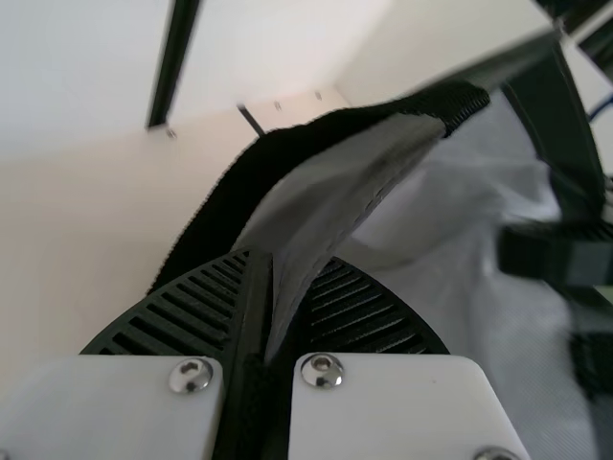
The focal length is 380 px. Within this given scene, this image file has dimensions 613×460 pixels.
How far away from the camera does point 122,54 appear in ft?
1.51

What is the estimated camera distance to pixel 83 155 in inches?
21.45

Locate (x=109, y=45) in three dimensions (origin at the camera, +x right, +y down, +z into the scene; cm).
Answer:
(-23.3, -21.2, 43.8)

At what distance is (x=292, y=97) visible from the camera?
2.737 feet

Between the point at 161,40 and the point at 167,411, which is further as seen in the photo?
the point at 161,40

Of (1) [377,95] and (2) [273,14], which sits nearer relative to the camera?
(2) [273,14]

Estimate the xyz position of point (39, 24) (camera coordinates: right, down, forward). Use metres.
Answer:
(-0.267, -0.200, 0.371)

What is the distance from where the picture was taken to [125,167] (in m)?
0.57

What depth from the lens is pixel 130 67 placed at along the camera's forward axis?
487 millimetres

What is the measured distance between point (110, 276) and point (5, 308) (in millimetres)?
111

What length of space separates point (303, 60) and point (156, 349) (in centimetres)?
75.3

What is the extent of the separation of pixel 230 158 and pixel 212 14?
236 mm

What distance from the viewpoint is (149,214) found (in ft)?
1.81

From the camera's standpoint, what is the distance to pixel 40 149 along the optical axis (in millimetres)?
509

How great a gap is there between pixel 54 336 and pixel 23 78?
292 mm

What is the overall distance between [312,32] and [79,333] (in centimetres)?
61.0

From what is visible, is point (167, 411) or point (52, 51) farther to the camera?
point (52, 51)

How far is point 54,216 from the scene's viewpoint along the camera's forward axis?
488mm

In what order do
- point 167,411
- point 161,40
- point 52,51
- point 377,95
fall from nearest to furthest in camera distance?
point 167,411 → point 52,51 → point 161,40 → point 377,95

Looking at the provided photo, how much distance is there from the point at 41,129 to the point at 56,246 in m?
0.15

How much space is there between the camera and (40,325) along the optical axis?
42.6 cm

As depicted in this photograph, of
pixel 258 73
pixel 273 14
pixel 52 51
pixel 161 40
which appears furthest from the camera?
pixel 258 73

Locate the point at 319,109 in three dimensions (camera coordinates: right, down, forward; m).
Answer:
(0.030, -0.263, 0.859)
